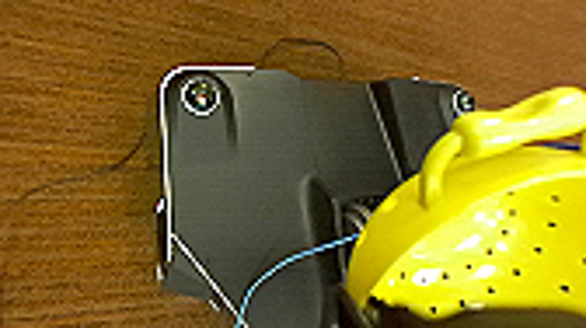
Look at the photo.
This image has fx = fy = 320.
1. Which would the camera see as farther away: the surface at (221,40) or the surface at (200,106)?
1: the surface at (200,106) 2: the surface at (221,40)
2
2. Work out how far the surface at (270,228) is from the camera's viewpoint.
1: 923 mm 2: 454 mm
2
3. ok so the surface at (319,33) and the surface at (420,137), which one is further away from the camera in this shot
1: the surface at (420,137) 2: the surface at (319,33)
2
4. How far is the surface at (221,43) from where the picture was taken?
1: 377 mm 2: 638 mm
2
